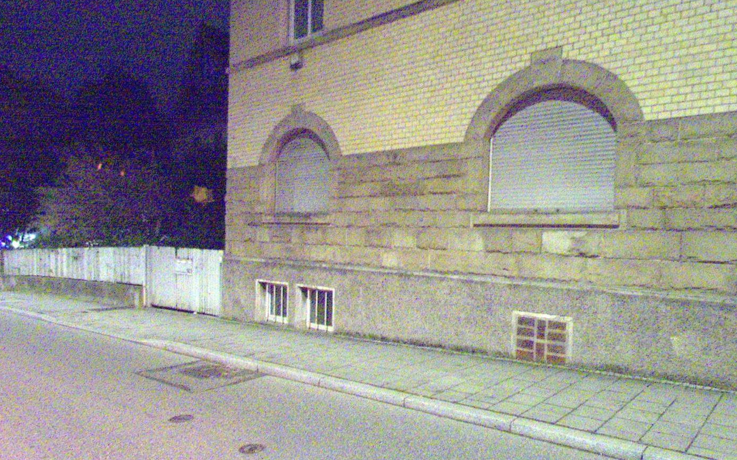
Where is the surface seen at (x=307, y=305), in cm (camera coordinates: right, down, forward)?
(-109, 133, 948)

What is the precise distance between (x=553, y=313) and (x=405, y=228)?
2.51m

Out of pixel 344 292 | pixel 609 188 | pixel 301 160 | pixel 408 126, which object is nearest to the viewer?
pixel 609 188

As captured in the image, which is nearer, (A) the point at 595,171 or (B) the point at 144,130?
(A) the point at 595,171

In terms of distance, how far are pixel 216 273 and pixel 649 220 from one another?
28.1 feet

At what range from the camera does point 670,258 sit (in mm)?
5473

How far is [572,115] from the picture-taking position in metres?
6.42

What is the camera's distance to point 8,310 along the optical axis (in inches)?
541

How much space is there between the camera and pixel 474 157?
7045 millimetres

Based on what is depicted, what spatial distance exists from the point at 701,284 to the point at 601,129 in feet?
6.59

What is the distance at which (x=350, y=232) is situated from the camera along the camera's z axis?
8588 millimetres

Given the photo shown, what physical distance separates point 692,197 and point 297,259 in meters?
6.19

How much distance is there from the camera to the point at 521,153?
6855mm

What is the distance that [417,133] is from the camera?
7.76 m

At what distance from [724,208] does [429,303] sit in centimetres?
368

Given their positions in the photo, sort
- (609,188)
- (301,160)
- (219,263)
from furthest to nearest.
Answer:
(219,263), (301,160), (609,188)

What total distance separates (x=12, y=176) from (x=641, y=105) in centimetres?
3078

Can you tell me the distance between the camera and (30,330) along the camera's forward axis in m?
10.6

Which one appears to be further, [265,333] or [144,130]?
[144,130]

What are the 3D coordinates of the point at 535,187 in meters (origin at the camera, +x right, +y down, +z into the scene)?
(2.12, -0.52, 6.70)

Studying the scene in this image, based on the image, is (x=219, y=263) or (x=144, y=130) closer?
(x=219, y=263)

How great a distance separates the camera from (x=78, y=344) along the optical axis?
882 cm

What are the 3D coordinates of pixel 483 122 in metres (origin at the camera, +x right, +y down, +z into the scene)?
(1.51, -1.37, 6.95)
